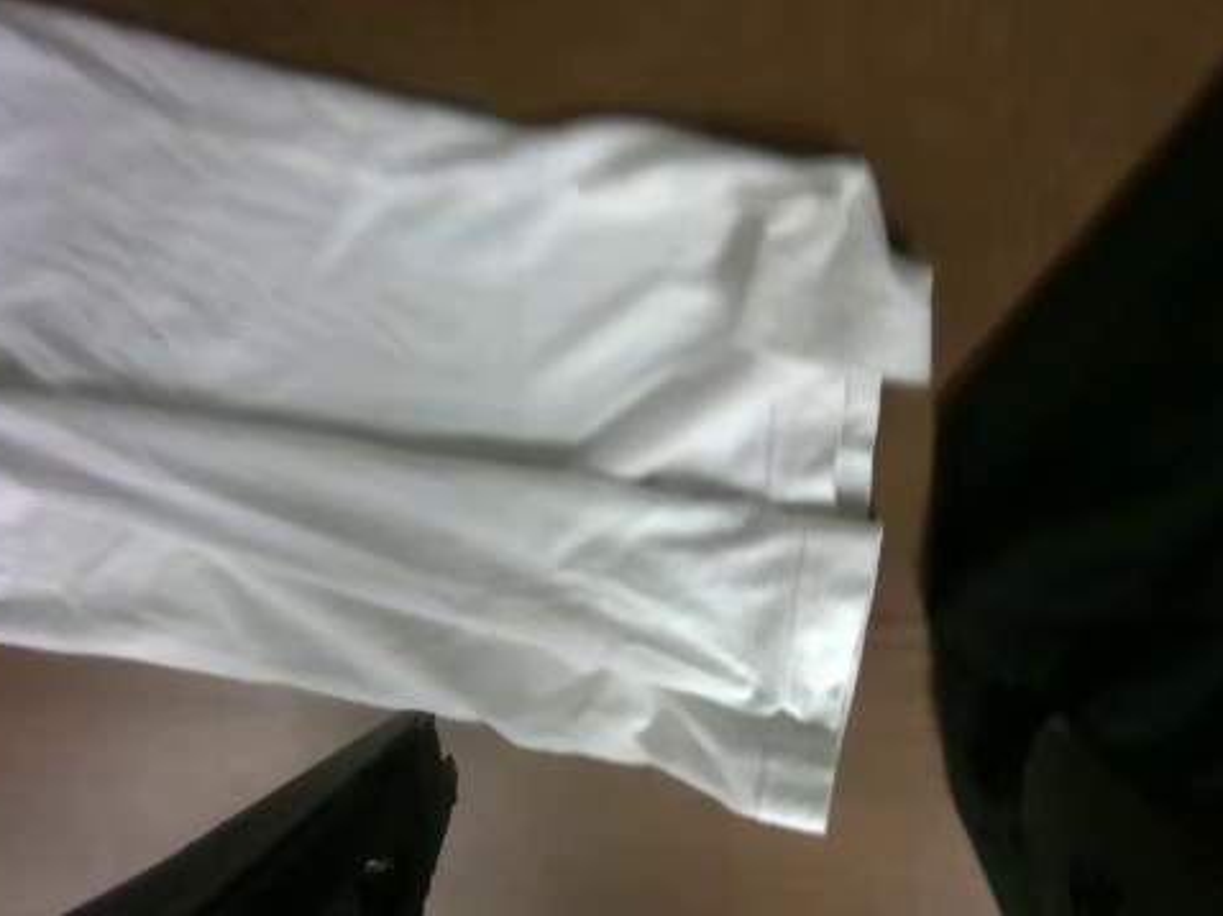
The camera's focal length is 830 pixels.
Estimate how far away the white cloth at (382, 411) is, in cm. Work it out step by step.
Physical size ~ 24.9 cm
Edge pixels: (330, 690), (440, 107)
Size in the image = sqrt((440 - 330)**2 + (690 - 107)**2) = 593 px
Depth = focal length * physical size / size in the image = 830 * 24.9 / 593 = 34.9 cm
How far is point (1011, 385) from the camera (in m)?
0.273
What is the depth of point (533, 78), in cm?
29.6
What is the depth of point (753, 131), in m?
0.282
